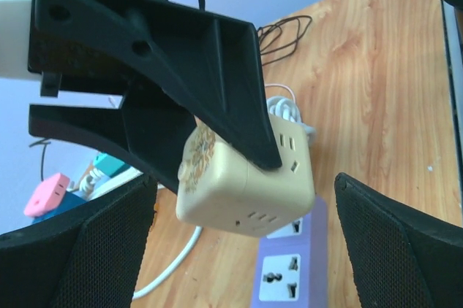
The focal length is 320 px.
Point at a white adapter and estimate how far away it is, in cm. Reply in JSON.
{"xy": [240, 198], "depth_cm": 14.6}
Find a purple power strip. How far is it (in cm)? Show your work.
Position in the image: (306, 244)
Edge pixels: (258, 252), (327, 252)
Apparent size = 327 - 258 = 69 px
Actual size ≈ 5.6 cm
Distance = focal length * actual size / apparent size = 320 * 5.6 / 69 = 26.0 cm
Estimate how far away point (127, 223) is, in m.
0.11
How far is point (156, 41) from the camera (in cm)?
14.6
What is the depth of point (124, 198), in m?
0.11
